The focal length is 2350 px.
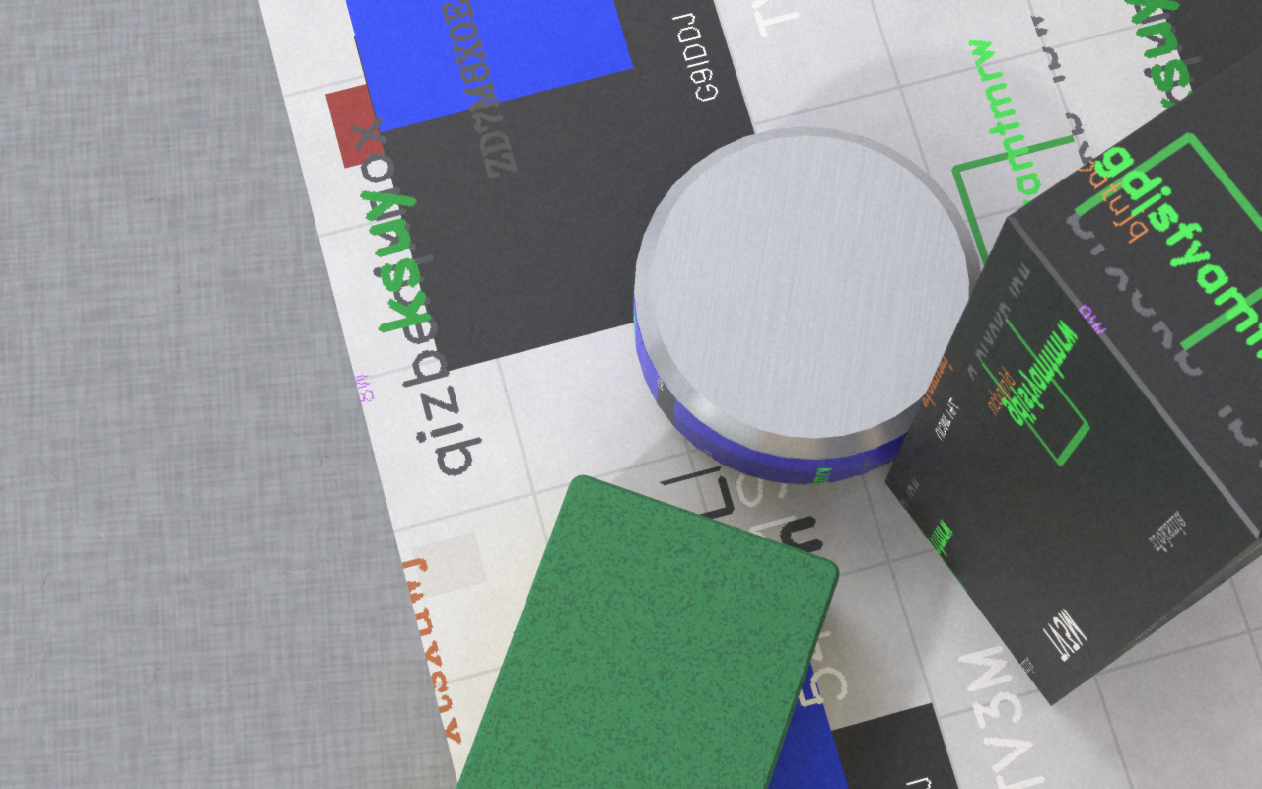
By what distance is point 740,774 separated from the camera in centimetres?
53.4

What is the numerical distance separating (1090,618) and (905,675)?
3.38 inches

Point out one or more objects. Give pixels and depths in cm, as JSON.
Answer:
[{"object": "can", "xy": [800, 302], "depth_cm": 56.7}]

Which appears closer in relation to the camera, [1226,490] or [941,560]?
[1226,490]

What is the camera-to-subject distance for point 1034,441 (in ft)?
1.519

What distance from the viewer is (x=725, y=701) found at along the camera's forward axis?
0.539m

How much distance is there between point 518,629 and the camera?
543 millimetres

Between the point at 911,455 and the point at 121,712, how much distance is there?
20.2 centimetres

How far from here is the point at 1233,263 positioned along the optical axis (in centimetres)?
40.1

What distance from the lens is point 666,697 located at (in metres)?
0.539

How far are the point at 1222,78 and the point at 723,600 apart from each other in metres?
0.188

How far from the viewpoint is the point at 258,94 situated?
0.620 m

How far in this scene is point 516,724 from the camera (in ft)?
1.762

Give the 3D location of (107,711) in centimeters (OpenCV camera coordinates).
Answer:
(-12.8, 7.8, 57.6)

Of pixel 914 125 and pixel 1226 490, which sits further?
pixel 914 125

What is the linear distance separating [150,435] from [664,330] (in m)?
0.135

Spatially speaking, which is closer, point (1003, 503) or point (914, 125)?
point (1003, 503)

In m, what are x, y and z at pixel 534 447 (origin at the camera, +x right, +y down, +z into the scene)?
(-0.024, 0.013, 0.594)
